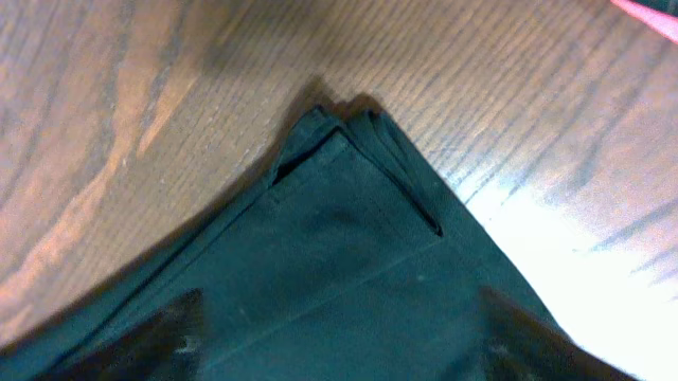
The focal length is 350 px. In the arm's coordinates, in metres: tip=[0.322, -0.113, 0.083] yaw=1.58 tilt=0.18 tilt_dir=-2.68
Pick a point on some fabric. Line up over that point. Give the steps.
Fabric: pixel (340, 265)
Where the gripper would land: (350, 208)
Offset right in the picture ≈ -0.005 m
Offset up in the picture ≈ -0.035 m
Picture right, in the arm's axes = (cos(yaw), sin(yaw)) = (cos(1.58), sin(1.58)) = (-0.009, 1.000)
Picture up, in the arm's axes = (-sin(yaw), cos(yaw)) = (-1.000, -0.009)
Move = offset right × picture right + offset up × picture up = -0.005 × (-0.009, 1.000) + (-0.035) × (-1.000, -0.009) = (0.035, -0.005) m
Goal = tip + move = (0.322, -0.113) + (0.035, -0.005) = (0.357, -0.118) m
Length of the move = √(0.035² + (-0.005)²) = 0.035 m
Lined up before moving (within 0.02 m)? 0.035 ≥ 0.02, so no
